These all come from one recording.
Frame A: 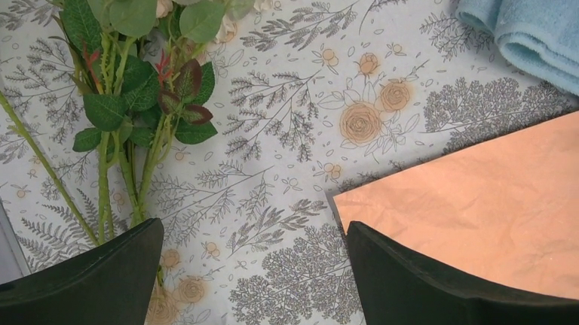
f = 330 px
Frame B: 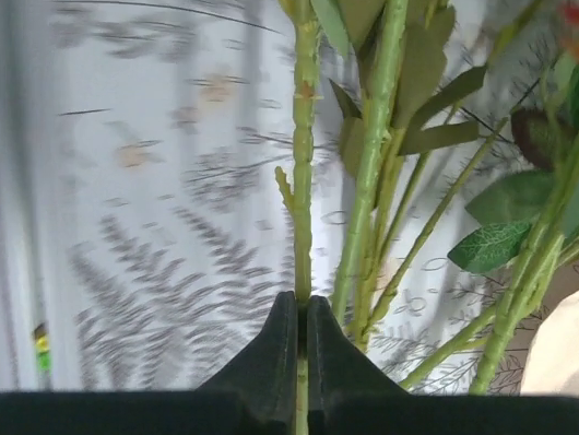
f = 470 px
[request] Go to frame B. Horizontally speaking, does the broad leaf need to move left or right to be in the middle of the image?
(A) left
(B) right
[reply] A
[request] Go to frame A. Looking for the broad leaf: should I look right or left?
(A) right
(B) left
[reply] B
